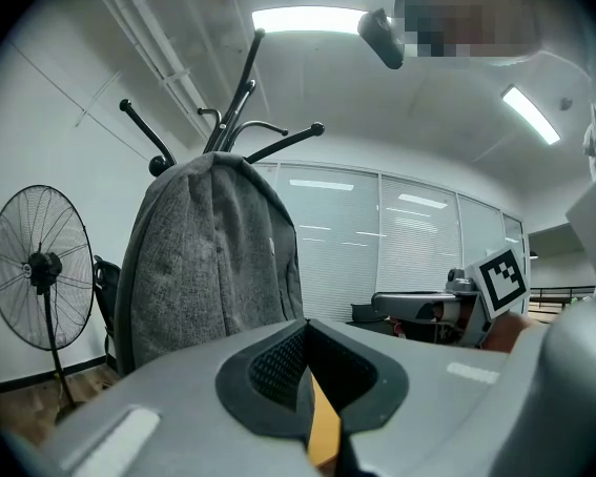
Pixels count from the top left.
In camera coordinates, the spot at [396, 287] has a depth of 126.0 centimeters.
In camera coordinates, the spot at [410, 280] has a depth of 126.2 centimeters.
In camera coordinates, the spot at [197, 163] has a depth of 11.1 centimeters.
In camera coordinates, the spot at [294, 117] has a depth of 170.0 centimeters.
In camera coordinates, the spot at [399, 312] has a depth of 16.5 centimeters.
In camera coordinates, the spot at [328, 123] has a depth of 164.4 centimeters.
